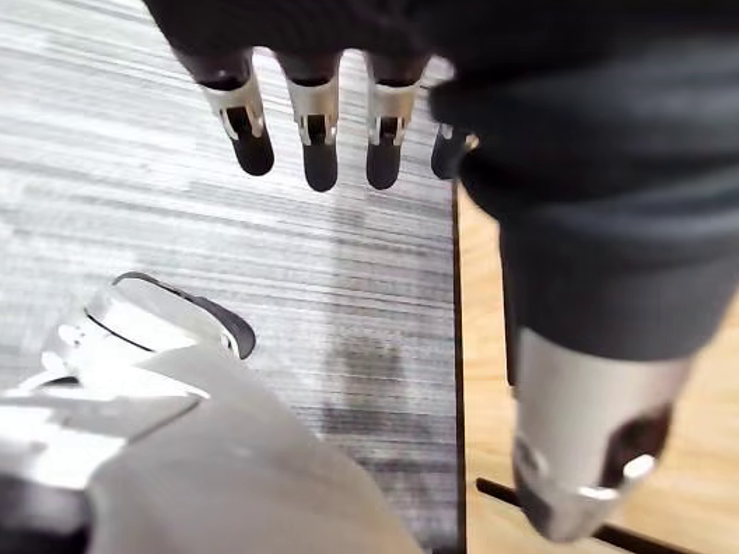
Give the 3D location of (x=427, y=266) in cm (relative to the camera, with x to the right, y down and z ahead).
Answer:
(10.2, -1.8, 74.3)

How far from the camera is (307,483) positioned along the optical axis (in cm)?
16.8

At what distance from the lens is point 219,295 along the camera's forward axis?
626mm

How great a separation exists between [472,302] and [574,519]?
0.624 meters

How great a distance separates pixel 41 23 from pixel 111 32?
9.9 centimetres

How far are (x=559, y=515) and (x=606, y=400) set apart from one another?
0.110 ft

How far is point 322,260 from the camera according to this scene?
2.267 feet

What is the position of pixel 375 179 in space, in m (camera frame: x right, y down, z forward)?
(0.003, -0.044, 0.192)

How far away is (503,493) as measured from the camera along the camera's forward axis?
0.574 metres

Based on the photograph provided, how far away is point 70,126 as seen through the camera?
0.626 meters

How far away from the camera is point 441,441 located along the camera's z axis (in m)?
0.666

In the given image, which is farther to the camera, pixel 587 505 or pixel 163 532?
pixel 163 532

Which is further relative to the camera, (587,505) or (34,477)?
(34,477)

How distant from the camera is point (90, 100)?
25.39 inches

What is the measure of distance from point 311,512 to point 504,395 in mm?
495

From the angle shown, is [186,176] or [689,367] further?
[186,176]

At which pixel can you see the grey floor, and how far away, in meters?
(45, 102), 0.624 meters

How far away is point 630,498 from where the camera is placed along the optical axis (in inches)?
15.45
